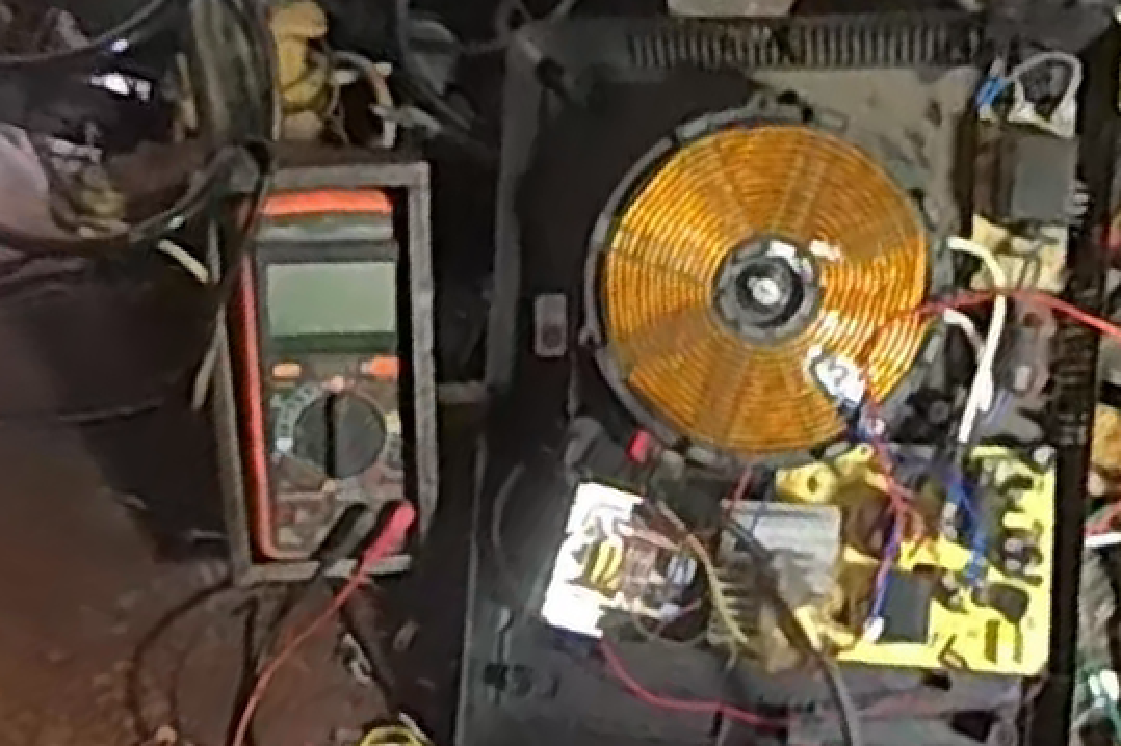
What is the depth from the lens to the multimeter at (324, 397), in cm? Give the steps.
Edges: (308, 185), (314, 559)
Actual size across the line of sight: about 18.2 cm
Size in pixels = sqrt((314 - 308)^2 + (559 - 185)^2) = 374 px
Focal length: about 1490 px
Depth = focal length * actual size / size in pixels = 1490 * 18.2 / 374 = 72.5 cm
